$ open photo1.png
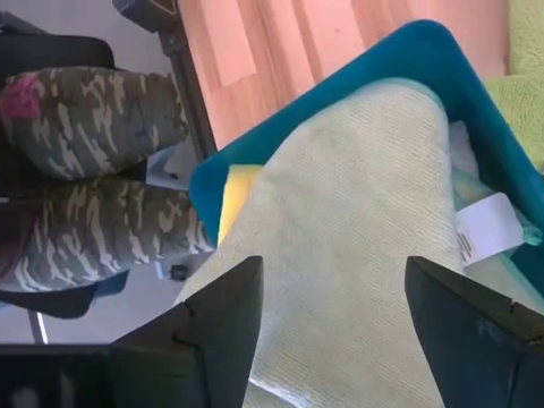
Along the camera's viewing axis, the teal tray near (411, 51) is 8 inches out.
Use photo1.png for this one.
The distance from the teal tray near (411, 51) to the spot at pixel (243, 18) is 6 inches.
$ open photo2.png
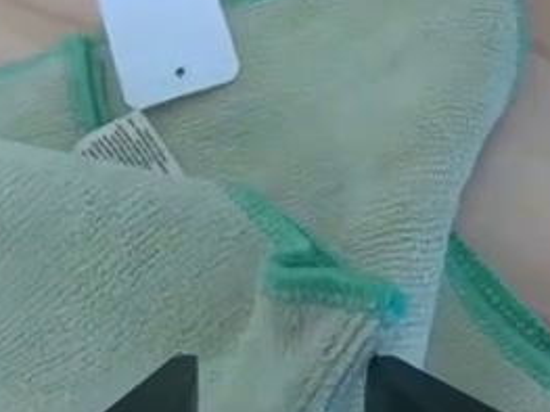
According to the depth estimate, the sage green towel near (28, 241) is 6 inches from the camera.
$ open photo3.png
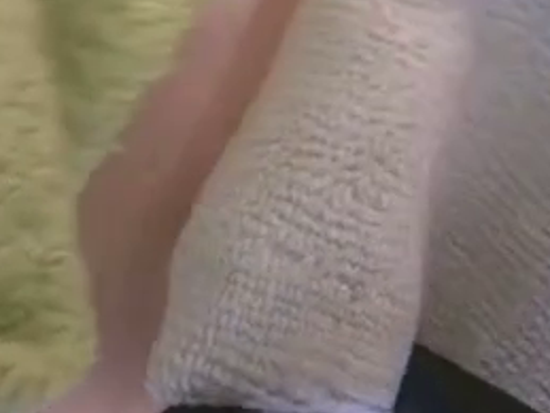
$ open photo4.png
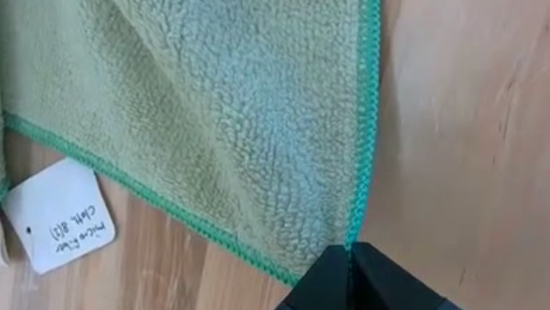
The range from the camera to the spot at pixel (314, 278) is 3 inches.
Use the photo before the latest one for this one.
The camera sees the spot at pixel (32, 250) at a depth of 3 inches.
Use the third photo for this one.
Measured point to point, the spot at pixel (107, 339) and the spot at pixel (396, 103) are 2 inches apart.
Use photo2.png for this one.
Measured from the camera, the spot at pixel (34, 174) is 6 inches away.
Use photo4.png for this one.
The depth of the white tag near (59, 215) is 7 inches.
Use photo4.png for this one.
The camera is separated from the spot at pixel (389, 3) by 5 inches.
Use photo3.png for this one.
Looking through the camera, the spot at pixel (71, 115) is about 3 inches away.
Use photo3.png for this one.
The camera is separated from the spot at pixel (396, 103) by 4 inches.
